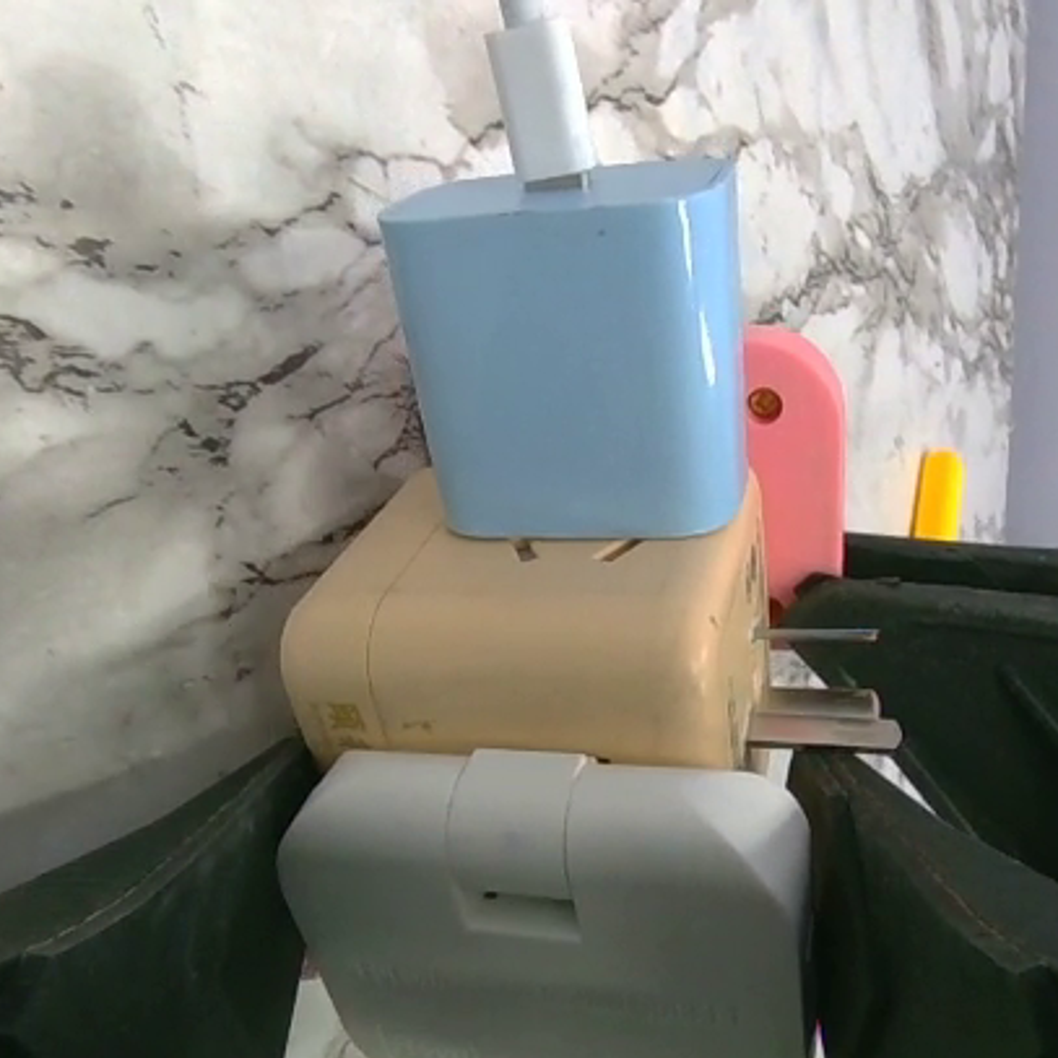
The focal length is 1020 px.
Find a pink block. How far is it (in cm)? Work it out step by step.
Position in the image: (796, 401)
Opposite edges: (791, 332), (802, 581)
Span in the image = sqrt((802 - 791)^2 + (581 - 332)^2) = 249 px
Actual span ≈ 4.1 cm
Distance from the camera = focal length * actual span / span in the image = 1020 * 4.1 / 249 = 16.8 cm
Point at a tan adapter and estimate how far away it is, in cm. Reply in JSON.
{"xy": [438, 643], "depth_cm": 12.1}
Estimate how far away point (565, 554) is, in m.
0.129
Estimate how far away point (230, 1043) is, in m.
0.109
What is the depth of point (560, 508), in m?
0.129
